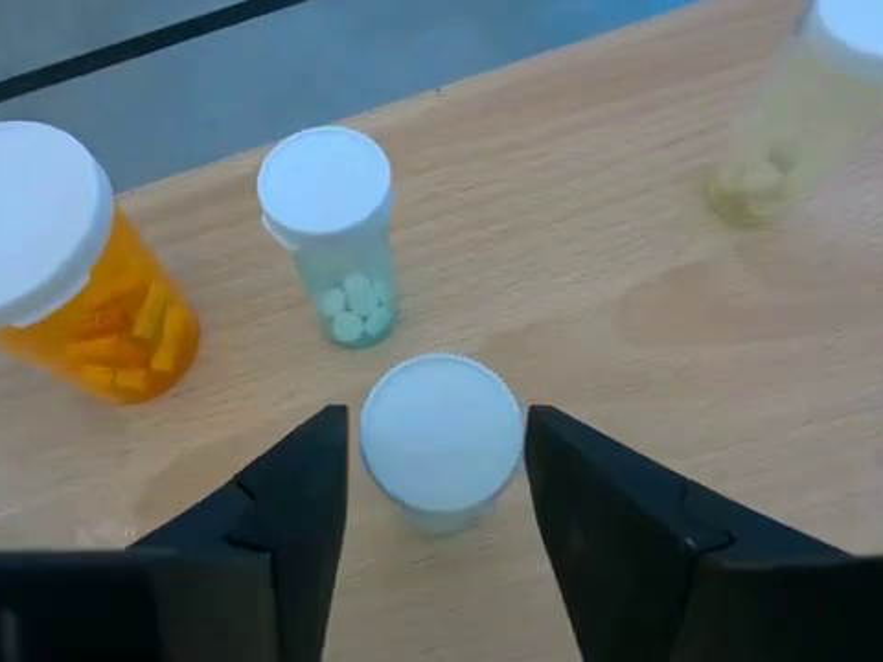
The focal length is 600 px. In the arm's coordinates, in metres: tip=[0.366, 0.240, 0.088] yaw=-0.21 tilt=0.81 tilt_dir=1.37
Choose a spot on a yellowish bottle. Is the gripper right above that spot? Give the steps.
Yellowish bottle: at (867, 45)
Spot straight below the gripper: (435, 440)
Offset right in the picture ≈ 0.089 m
Offset up in the picture ≈ 0.074 m
Picture right, in the arm's axes = (cos(yaw), sin(yaw)) = (cos(-0.21), sin(-0.21)) = (0.978, -0.208)
Picture up, in the arm's axes = (-sin(yaw), cos(yaw)) = (0.208, 0.978)
Move = offset right × picture right + offset up × picture up = 0.089 × (0.978, -0.208) + 0.074 × (0.208, 0.978) = (0.102, 0.054) m
Goal = tip + move = (0.366, 0.240) + (0.102, 0.054) = (0.468, 0.294) m
Distance to move = √(0.102² + 0.054²) = 0.115 m
Lined up (within 0.02 m)? 0.115 ≥ 0.02, so no
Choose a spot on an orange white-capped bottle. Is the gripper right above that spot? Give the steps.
Orange white-capped bottle: at (10, 256)
Spot straight below the gripper: (435, 440)
Offset right in the picture ≈ -0.078 m
Offset up in the picture ≈ 0.031 m
Picture right, in the arm's axes = (cos(yaw), sin(yaw)) = (cos(-0.21), sin(-0.21)) = (0.978, -0.208)
Picture up, in the arm's axes = (-sin(yaw), cos(yaw)) = (0.208, 0.978)
Move = offset right × picture right + offset up × picture up = -0.078 × (0.978, -0.208) + 0.031 × (0.208, 0.978) = (-0.070, 0.047) m
Goal = tip + move = (0.366, 0.240) + (-0.070, 0.047) = (0.296, 0.287) m
Distance to move = √((-0.070)² + 0.047²) = 0.084 m
Lined up (within 0.02 m)? 0.084 ≥ 0.02, so no
